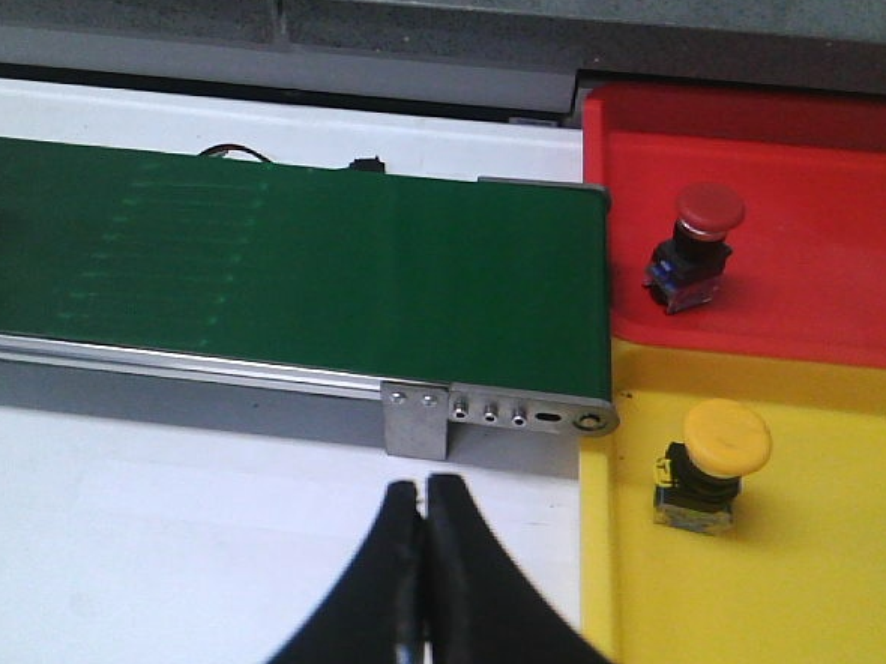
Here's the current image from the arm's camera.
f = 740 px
Query: In the direction the gripper is pointing, how far off is the red button at column 711, row 208?
Options: 31.6 cm | 20.3 cm
Result: 31.6 cm
Query: Give the distance from the end effector fingertips to the yellow button at column 727, row 437.
Options: 24.8 cm | 11.6 cm | 17.0 cm | 8.0 cm
Result: 24.8 cm
Query: Which way and how far, on each of its three axes, should the hand travel to reach the yellow tray at column 777, row 613?
Options: left by 16.3 cm; down by 17.5 cm; forward by 18.6 cm | left by 16.3 cm; up by 17.5 cm; forward by 18.6 cm | right by 16.3 cm; up by 17.5 cm; forward by 18.6 cm | right by 16.3 cm; down by 17.5 cm; forward by 18.6 cm
Result: right by 16.3 cm; down by 17.5 cm; forward by 18.6 cm
Query: teleop check: sideways distance from claw to the red button at column 711, row 208?
Options: left by 15.6 cm | right by 15.6 cm
Result: right by 15.6 cm
Query: How far are the tips of the gripper jaws from the red tray at column 813, row 284?
Options: 16.0 cm | 31.5 cm | 22.4 cm | 44.3 cm
Result: 44.3 cm
